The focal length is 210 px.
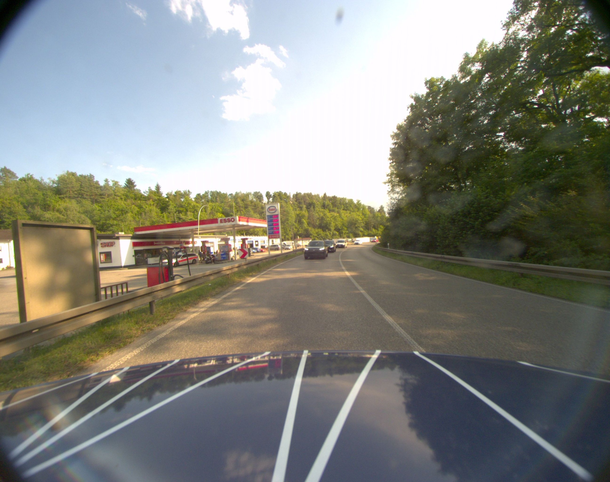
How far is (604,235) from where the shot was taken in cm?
636

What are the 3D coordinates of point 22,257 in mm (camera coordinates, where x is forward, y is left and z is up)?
(3471, 4604, -233)

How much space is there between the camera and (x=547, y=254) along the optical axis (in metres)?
7.72

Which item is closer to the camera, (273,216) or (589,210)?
(589,210)

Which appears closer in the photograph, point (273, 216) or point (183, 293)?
point (183, 293)

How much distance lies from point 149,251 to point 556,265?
150 ft

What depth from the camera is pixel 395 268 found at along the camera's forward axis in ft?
40.5

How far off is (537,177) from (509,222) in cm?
514

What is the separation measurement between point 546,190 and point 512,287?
9.75 m

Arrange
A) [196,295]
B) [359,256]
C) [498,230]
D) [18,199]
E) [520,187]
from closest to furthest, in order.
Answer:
[196,295], [498,230], [520,187], [359,256], [18,199]

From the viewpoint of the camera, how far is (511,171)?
13.5m

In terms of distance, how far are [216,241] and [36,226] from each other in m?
70.8

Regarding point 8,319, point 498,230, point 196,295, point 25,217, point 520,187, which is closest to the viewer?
point 8,319

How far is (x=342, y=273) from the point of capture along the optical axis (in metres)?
10.6

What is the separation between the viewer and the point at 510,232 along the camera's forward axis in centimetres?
983

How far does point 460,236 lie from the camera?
39.8 ft

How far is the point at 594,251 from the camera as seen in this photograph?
682 cm

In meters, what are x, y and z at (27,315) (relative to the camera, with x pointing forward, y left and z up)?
(3.47, 4.52, -1.17)

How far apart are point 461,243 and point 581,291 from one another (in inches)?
251

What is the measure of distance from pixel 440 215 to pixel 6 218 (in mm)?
100695

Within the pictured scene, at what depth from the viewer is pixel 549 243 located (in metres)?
8.96

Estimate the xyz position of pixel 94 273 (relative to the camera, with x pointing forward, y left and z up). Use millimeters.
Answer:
(4554, 4490, -635)

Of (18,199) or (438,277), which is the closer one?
(438,277)
